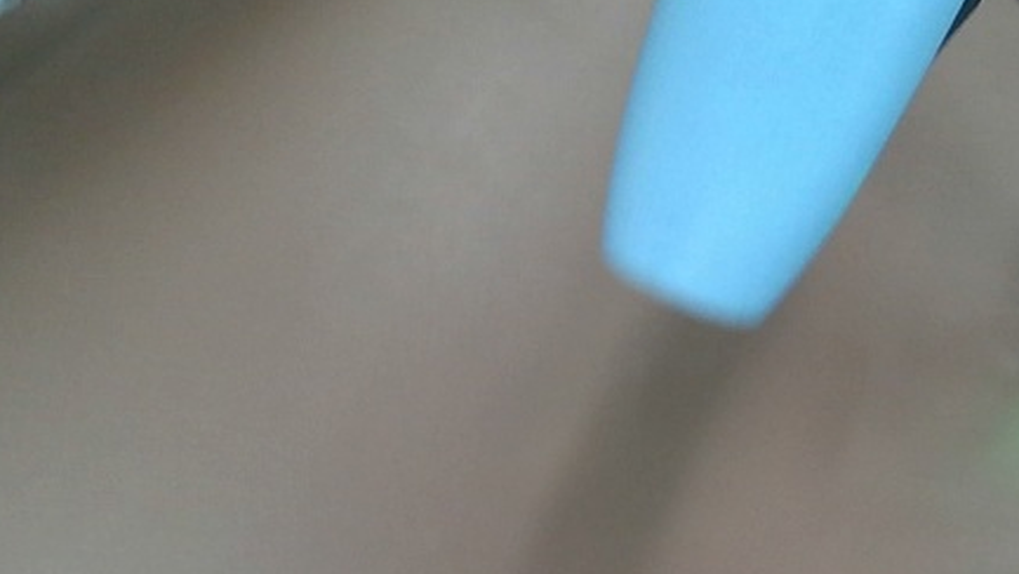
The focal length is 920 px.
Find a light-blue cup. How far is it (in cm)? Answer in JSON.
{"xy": [810, 1], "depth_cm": 20.4}
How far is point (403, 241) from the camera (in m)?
0.71
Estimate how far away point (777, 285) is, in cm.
24.0
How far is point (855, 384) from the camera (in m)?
0.85
